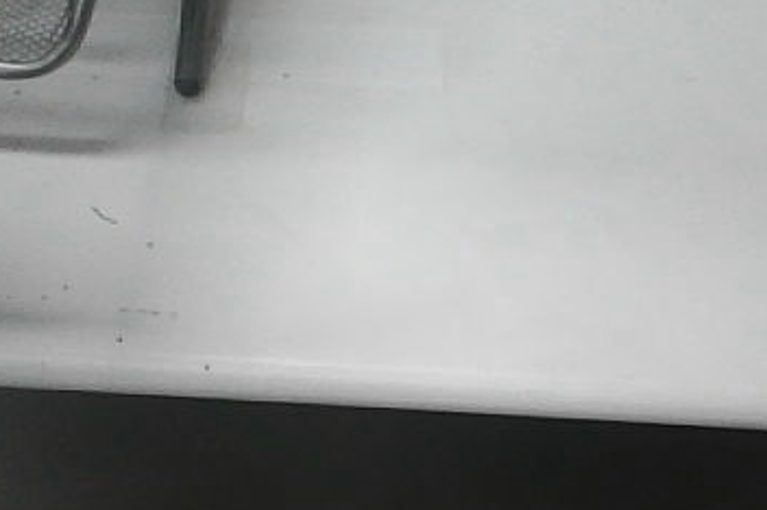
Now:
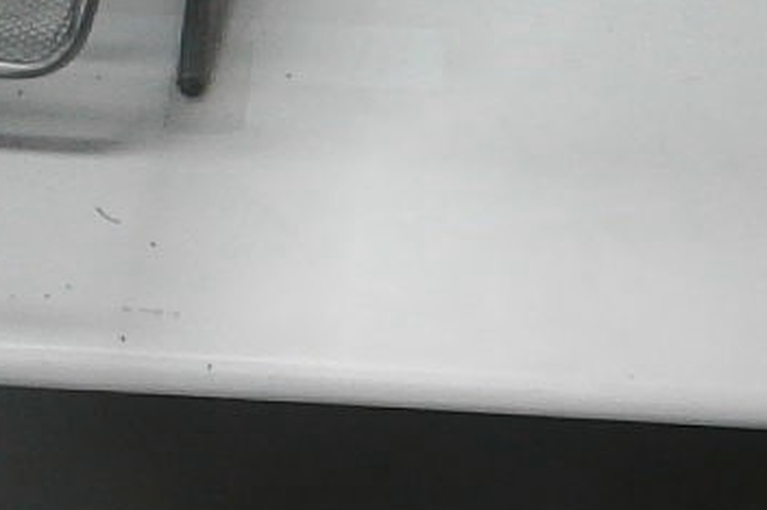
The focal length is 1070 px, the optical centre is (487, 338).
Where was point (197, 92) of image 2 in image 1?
[194, 92]
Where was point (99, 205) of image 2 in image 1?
[96, 206]
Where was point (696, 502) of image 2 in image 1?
[695, 502]
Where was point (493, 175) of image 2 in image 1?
[492, 175]
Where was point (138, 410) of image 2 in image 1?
[137, 411]
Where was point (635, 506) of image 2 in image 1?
[634, 507]
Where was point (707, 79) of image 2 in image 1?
[706, 79]
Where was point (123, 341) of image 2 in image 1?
[120, 341]
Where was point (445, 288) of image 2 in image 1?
[444, 288]
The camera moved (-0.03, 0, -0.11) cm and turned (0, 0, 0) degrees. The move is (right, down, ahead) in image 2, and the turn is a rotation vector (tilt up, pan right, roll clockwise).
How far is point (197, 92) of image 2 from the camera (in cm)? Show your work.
Match in image 1: (194, 92)
Lens distortion: small
With the camera's turn undone = (194, 92) rotated by (0, 0, 0) degrees = (194, 92)
Disparity in x = 194 − 197 = -3 px, too small to triangulate
Depth ≈ 41.3 cm
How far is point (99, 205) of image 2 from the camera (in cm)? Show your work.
Match in image 1: (96, 206)
Lens distortion: small
With the camera's turn undone = (96, 206) rotated by (0, 0, 0) degrees = (96, 206)
Disparity in x = 96 − 99 = -3 px, too small to triangulate
Depth ≈ 39.5 cm
